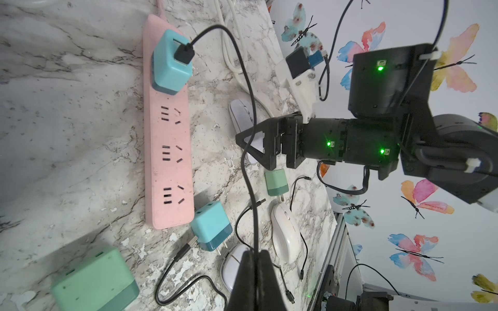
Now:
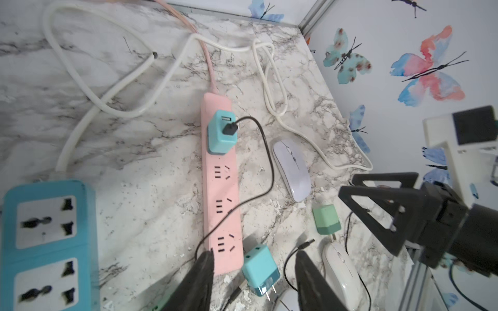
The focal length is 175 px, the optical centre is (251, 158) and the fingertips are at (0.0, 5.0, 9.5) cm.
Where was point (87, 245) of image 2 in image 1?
out of view
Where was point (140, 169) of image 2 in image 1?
[42, 91]
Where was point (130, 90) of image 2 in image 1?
out of view
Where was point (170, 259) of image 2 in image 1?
[94, 214]
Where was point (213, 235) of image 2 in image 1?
[158, 185]
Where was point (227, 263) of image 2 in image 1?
[175, 216]
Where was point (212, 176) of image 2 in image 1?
[157, 116]
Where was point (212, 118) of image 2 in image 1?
[159, 41]
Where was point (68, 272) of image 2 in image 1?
out of view
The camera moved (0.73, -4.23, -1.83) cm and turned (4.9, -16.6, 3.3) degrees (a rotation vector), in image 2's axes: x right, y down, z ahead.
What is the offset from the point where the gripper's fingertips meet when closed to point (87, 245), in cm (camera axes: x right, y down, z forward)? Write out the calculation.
Match in image 1: out of view, so can't triangulate
Depth: about 15.2 cm
Right of the camera: about -14.3 cm
Down from the camera: about 7.1 cm
Offset = (right, down, depth) - fingertips = (-14.3, 7.1, 15.2) - (0.0, 5.0, 9.5) = (-14.3, 2.1, 5.7) cm
Between the fingers? no
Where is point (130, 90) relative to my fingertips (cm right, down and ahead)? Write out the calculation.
Match in image 1: out of view, so can't triangulate
Depth: about 23.4 cm
Right of the camera: about -16.3 cm
Down from the camera: about -8.6 cm
Offset = (right, down, depth) - fingertips = (-16.3, -8.6, 23.4) - (0.0, 5.0, 9.5) = (-16.3, -13.6, 13.9) cm
Between the fingers? no
